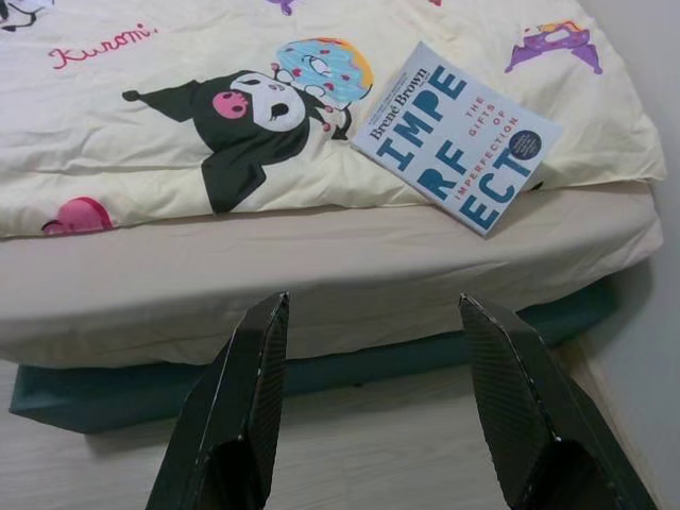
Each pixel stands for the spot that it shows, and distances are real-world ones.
Question: Work out how far the spot at pixel column 442, row 210 is from the spot at pixel column 534, row 437. Answer in a sentence.
Answer: As the crow flies, the spot at pixel column 442, row 210 to the spot at pixel column 534, row 437 is 45.1cm.

Question: Taking 5cm as the threshold, is the spot at pixel column 498, row 313 beyond it from the camera? (Y/N)
Answer: Y

Question: What is the true 3D distance from the spot at pixel column 217, row 468 to the spot at pixel column 33, row 217? Answer in a sentence.
Answer: The actual distance between the spot at pixel column 217, row 468 and the spot at pixel column 33, row 217 is close to 47.8cm.

Question: How far does the camera sit from the spot at pixel column 495, row 210? Answer in a sentence.
Answer: Measured from the camera, the spot at pixel column 495, row 210 is 48.4cm away.

Question: How far off is the spot at pixel column 217, row 468 from whoever took this picture? Answer in a sentence.
Answer: Relative to the camera, the spot at pixel column 217, row 468 sits at a depth of 6.5cm.

